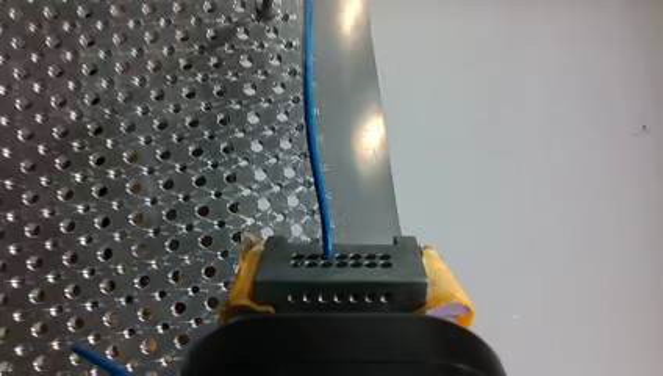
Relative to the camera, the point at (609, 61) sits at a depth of 38.3 centimeters.
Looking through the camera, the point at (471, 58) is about 36.0 centimeters away.
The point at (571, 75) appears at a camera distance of 37.4 centimeters.
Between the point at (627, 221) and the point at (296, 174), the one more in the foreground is the point at (296, 174).
